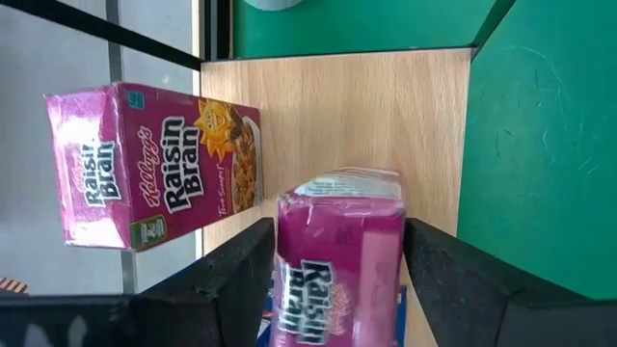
the pink cereal carton at (x=157, y=149) camera distance:
6in
object width the pink cereal carton at (x=157, y=149):
3in
longest side of the pink cereal carton at (x=157, y=149):
5in
